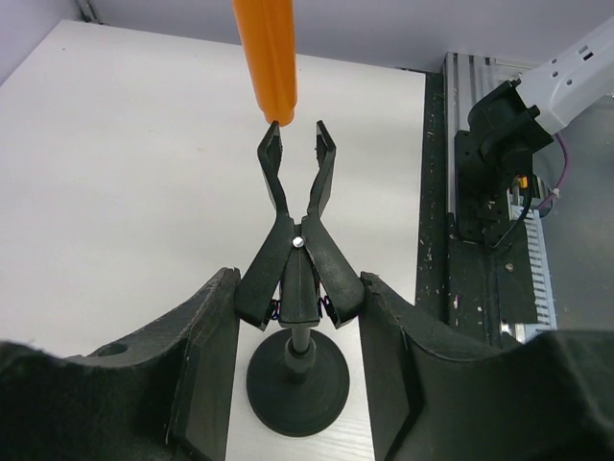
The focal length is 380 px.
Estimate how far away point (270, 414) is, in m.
0.377
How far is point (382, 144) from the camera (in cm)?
58.2
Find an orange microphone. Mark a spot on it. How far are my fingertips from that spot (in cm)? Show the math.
Where the fingertips would meet: pixel (299, 278), depth ≈ 14.9 cm
Orange microphone: pixel (265, 21), depth ≈ 20.4 cm
Ahead = object depth - fingertip depth = 20.4 - 14.9 = 5.5 cm
Right of the fingertips ≈ -2.0 cm
Down from the fingertips ≈ -13.3 cm
Total distance = sqrt(ahead^2 + right^2 + down^2) = sqrt(5.5^2 + (-2.0)^2 + (-13.3)^2) = 14.5 cm
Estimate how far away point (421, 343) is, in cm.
7.6
